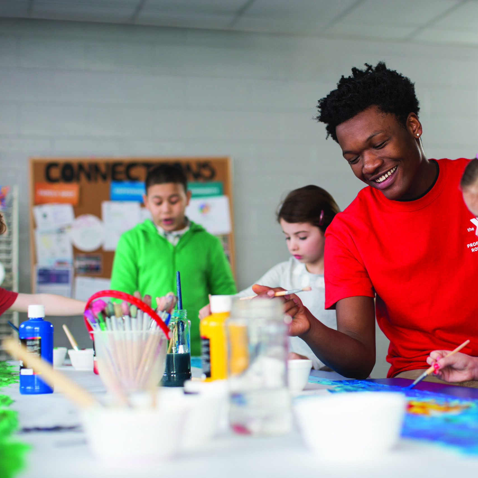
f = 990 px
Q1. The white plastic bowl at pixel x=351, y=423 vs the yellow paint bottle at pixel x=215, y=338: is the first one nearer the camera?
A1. yes

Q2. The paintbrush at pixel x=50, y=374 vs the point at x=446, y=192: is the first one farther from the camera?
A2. no

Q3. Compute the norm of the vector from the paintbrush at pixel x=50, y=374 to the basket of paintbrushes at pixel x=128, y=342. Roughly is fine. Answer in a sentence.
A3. distance from the paintbrush at pixel x=50, y=374 to the basket of paintbrushes at pixel x=128, y=342 is roughly 37 centimeters

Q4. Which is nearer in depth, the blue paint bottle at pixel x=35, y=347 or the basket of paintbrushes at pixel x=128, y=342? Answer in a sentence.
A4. In this photo, of the blue paint bottle at pixel x=35, y=347 and the basket of paintbrushes at pixel x=128, y=342, the one closer to the camera is the basket of paintbrushes.

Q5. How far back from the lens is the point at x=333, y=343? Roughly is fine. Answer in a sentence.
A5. The point at x=333, y=343 sits 196 centimeters from the camera.

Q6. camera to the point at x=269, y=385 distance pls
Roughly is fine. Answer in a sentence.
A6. The point at x=269, y=385 is at a depth of 132 centimeters.

